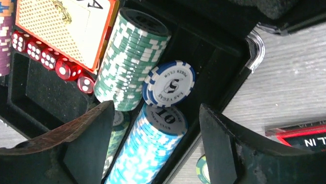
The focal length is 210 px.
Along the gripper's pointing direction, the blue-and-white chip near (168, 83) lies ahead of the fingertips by 19 millimetres.
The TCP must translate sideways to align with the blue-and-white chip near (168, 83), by 10 millimetres to the right.
